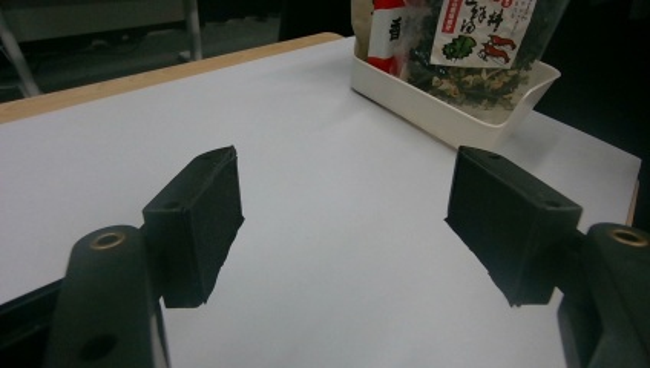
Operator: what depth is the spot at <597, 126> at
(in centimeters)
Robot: The camera is separated from the spot at <597, 126> by 52.0 centimeters.
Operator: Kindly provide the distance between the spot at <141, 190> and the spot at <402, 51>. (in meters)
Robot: distance from the spot at <141, 190> to the spot at <402, 51> is roughly 0.337 meters
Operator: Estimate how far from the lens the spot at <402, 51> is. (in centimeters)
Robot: The spot at <402, 51> sits 41.9 centimeters from the camera.
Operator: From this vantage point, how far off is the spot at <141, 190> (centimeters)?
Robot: The z-distance from the camera to the spot at <141, 190> is 28.6 centimeters.
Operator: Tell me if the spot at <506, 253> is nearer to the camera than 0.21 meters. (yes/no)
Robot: Yes.
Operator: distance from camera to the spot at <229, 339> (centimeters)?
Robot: From the lens, the spot at <229, 339> is about 20.7 centimeters away.
